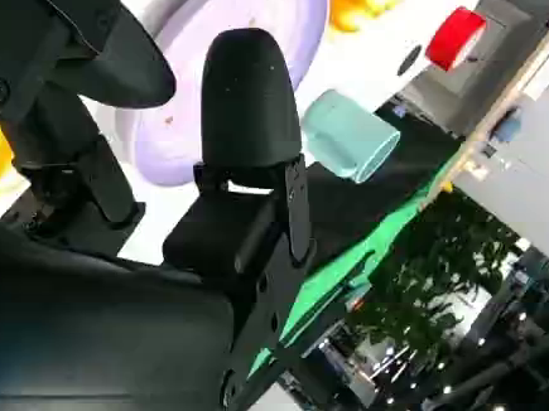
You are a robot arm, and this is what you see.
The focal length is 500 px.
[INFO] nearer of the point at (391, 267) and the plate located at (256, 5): The plate located at (256, 5).
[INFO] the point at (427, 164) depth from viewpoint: 122 cm.
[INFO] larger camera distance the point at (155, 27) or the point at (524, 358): The point at (524, 358).
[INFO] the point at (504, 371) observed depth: 412 cm.
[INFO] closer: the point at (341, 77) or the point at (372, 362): The point at (341, 77).
